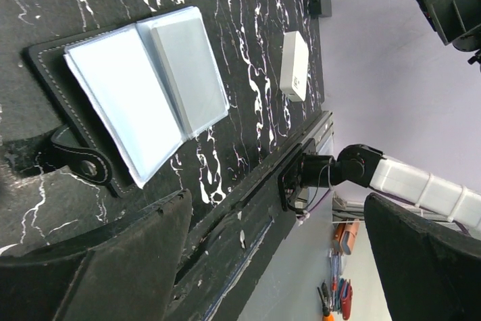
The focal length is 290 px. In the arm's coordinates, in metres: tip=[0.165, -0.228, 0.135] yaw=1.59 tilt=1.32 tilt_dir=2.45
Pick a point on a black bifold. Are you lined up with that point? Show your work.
Black bifold: pixel (145, 84)
Where the gripper would land if lowered vertically: (107, 184)
Error right in the image ≈ 0.022 m
Error up in the image ≈ 0.070 m
Image right, in the arm's axes = (cos(yaw), sin(yaw)) = (cos(1.59), sin(1.59)) = (-0.019, 1.000)
Image up, in the arm's axes = (-sin(yaw), cos(yaw)) = (-1.000, -0.019)
Move = error right × image right + error up × image up = 0.022 × (-0.019, 1.000) + 0.070 × (-1.000, -0.019) = (-0.070, 0.021) m
Goal = tip + move = (0.165, -0.228) + (-0.070, 0.021) = (0.095, -0.207) m
Distance to move = √((-0.070)² + 0.021²) = 0.073 m
Lined up (within 0.02 m)? 0.073 ≥ 0.02, so no
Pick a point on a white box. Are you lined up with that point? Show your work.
White box: pixel (295, 56)
Where the gripper would land if lowered vertically: (107, 184)
Error right in the image ≈ 0.325 m
Error up in the image ≈ 0.173 m
Image right, in the arm's axes = (cos(yaw), sin(yaw)) = (cos(1.59), sin(1.59)) = (-0.019, 1.000)
Image up, in the arm's axes = (-sin(yaw), cos(yaw)) = (-1.000, -0.019)
Move = error right × image right + error up × image up = 0.325 × (-0.019, 1.000) + 0.173 × (-1.000, -0.019) = (-0.179, 0.322) m
Goal = tip + move = (0.165, -0.228) + (-0.179, 0.322) = (-0.014, 0.094) m
Distance to move = √((-0.179)² + 0.322²) = 0.368 m
Lined up (within 0.02 m)? 0.368 ≥ 0.02, so no
